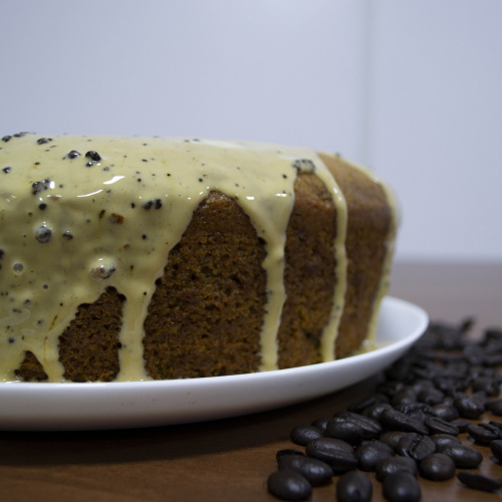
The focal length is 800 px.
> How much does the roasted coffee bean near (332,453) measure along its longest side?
1.1 centimeters.
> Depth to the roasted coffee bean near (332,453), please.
17.0 centimeters.
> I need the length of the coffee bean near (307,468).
1.1 centimeters.
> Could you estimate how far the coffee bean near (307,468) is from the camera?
16.4 centimeters.
